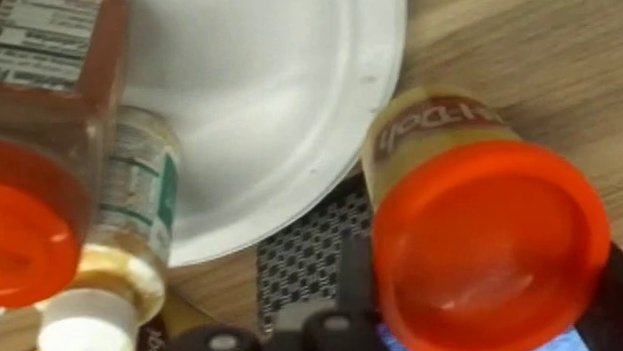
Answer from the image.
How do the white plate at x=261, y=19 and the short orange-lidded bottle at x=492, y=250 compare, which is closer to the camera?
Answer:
the short orange-lidded bottle
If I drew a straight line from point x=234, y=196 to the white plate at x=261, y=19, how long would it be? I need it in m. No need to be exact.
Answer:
0.08 meters
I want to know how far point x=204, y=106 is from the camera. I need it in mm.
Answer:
280 millimeters
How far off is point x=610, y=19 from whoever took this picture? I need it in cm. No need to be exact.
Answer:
27 centimeters
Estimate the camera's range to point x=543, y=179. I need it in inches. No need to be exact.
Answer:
6 inches
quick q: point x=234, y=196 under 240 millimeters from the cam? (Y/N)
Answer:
N
